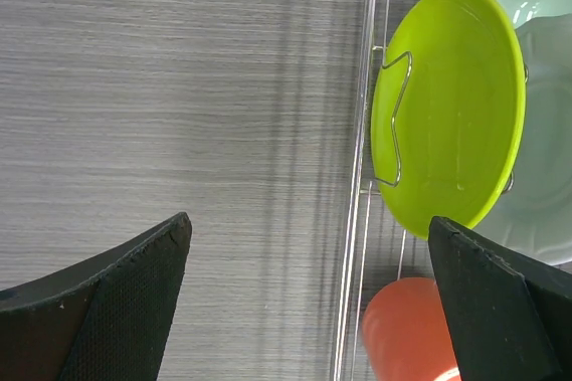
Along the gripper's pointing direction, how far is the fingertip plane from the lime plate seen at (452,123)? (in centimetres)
Around 8.6cm forward.
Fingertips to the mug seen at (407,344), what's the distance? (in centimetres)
I estimate 13.8cm.
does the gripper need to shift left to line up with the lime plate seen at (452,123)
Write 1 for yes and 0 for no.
0
